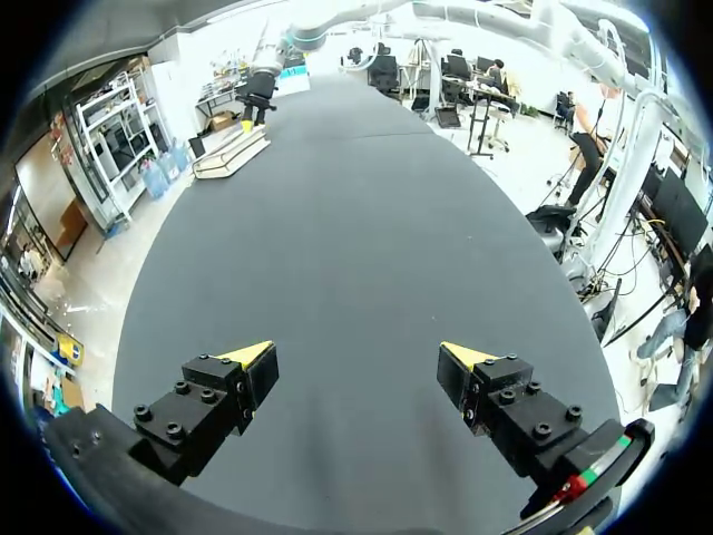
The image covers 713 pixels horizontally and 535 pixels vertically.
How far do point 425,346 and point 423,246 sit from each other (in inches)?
5.19

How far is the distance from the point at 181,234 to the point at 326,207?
0.293 meters

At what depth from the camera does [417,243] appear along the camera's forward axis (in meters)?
0.300

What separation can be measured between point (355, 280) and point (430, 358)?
0.395 feet

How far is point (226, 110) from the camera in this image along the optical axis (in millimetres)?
3700

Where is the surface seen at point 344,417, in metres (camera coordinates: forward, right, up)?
(0.179, -0.010, -0.135)

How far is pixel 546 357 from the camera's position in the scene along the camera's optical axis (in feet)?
0.607

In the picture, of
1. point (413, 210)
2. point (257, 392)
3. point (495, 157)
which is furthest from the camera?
point (495, 157)

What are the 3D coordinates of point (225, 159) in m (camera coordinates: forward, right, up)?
(0.460, -0.311, 0.252)

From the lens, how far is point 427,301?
0.247 metres

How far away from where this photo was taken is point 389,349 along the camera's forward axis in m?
0.218

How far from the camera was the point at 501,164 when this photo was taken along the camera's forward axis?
196.4 cm

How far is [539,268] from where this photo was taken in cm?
25.8

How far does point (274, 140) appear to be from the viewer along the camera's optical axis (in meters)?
0.594

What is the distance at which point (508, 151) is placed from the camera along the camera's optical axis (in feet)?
6.958

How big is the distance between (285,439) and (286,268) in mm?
201

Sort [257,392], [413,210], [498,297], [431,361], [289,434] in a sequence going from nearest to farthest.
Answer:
1. [257,392]
2. [289,434]
3. [431,361]
4. [498,297]
5. [413,210]

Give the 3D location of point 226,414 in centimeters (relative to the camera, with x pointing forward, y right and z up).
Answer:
(6.0, -4.5, -5.1)

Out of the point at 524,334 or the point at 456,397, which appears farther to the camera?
the point at 524,334

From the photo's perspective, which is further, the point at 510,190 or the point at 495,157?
the point at 495,157

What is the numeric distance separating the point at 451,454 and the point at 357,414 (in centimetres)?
9.7

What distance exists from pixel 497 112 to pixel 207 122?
17.325 ft

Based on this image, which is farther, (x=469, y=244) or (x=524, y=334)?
(x=469, y=244)
